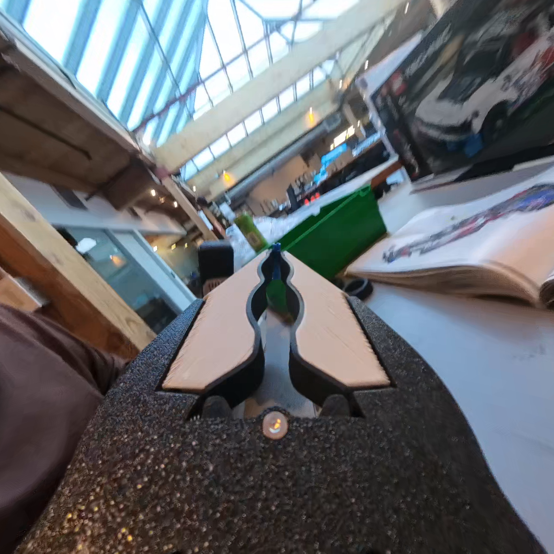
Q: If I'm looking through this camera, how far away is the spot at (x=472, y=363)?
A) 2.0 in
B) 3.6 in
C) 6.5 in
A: C)
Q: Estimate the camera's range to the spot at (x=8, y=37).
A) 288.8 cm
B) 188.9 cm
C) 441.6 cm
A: B)
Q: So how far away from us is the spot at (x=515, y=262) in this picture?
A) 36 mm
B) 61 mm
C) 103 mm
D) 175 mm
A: D)
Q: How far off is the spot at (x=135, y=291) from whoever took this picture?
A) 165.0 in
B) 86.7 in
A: A)
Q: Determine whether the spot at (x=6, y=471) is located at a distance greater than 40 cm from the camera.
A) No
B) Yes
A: A)
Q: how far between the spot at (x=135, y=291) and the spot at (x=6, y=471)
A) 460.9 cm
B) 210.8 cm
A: A)
